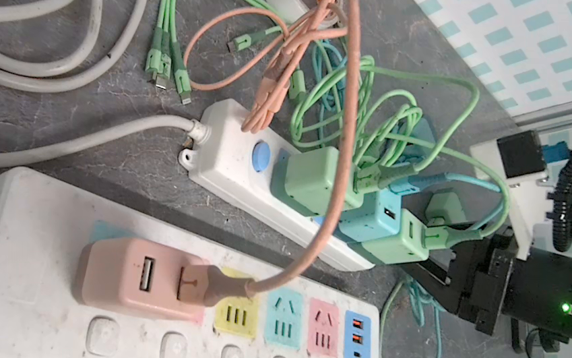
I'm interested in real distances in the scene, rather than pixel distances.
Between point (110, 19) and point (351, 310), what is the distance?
0.25 metres

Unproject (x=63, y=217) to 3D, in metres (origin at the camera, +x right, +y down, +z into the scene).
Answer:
(-0.101, 0.016, 0.188)

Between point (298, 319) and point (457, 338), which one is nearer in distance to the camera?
point (298, 319)

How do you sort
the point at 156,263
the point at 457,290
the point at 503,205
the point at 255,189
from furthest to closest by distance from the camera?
the point at 457,290, the point at 503,205, the point at 255,189, the point at 156,263

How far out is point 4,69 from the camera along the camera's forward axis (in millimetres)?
203

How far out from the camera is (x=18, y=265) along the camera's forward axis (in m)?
0.17

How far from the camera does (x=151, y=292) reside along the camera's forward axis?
168 millimetres

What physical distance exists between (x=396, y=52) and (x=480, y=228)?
279 mm

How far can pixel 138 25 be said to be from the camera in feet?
0.91

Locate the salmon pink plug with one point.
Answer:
(129, 281)

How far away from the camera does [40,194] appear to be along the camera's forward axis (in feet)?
0.59

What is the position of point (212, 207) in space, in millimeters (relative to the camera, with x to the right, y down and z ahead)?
(-51, 18, 300)

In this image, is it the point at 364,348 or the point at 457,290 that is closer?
the point at 364,348

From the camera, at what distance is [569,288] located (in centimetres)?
38.8

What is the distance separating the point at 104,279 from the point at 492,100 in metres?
0.77

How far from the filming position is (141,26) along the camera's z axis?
0.28 metres

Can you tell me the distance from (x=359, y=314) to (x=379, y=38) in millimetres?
307

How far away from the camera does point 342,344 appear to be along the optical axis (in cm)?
33.6
